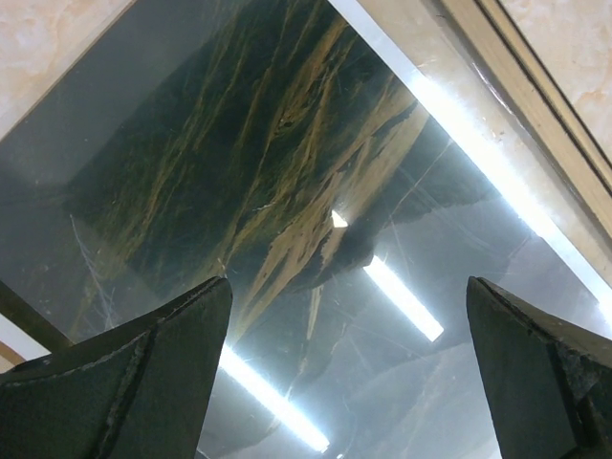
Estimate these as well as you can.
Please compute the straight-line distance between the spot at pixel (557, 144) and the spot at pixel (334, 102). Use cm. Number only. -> 15.5
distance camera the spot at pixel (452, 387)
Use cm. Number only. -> 28.1
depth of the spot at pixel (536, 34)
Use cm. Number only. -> 25.6
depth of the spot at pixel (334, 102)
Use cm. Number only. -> 25.6
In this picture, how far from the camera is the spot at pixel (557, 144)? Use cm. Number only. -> 26.5
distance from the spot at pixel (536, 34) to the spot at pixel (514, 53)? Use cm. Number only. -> 1.9
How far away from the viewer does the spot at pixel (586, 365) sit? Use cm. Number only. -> 6.9
